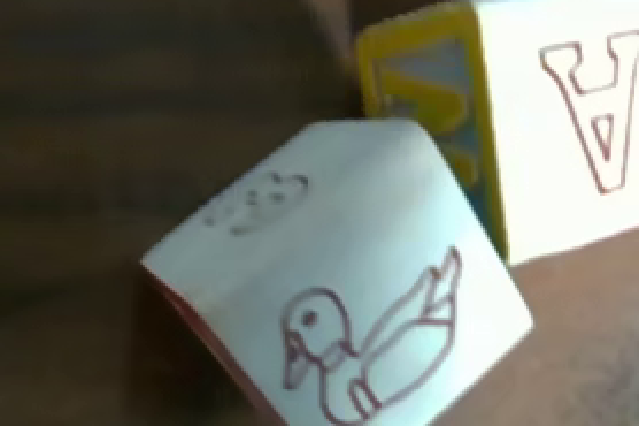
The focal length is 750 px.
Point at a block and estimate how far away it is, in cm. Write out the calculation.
Pixel: (332, 275)
Endpoints: (239, 381), (463, 197)
Size in the image = sqrt((463 - 239)**2 + (381 - 197)**2) = 290 px
True size ~ 3.0 cm
Distance = focal length * true size / size in the image = 750 * 3.0 / 290 = 7.8 cm
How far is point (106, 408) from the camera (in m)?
0.099
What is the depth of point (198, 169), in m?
0.099
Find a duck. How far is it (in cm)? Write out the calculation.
Pixel: (371, 371)
Endpoints: (284, 372), (456, 321)
Size in the image = sqrt((456 - 284)**2 + (372 - 321)**2) = 179 px
True size ~ 2.0 cm
Distance = focal length * true size / size in the image = 750 * 2.0 / 179 = 8.4 cm
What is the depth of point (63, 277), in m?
0.094
